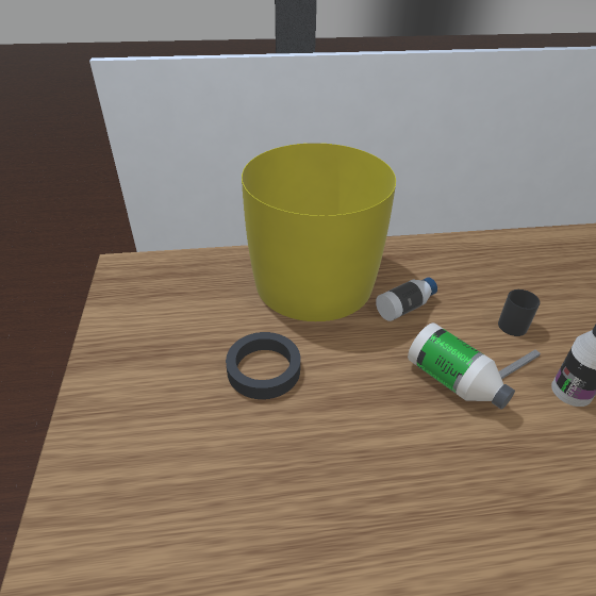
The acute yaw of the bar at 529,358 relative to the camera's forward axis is 57°.
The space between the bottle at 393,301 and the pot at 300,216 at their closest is 1.7 cm.
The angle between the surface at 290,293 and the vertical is 5°.
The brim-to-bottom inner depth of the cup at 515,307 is 5.3 cm.
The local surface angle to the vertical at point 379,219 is 1°.
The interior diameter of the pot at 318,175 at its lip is 22.1 cm.
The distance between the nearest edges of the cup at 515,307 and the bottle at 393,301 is 10.2 cm.
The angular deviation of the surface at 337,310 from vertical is 7°.
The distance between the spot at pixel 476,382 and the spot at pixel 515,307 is 16.8 cm.
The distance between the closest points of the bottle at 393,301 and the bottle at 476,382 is 6.4 cm.
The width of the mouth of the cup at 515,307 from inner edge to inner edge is 4.2 cm.
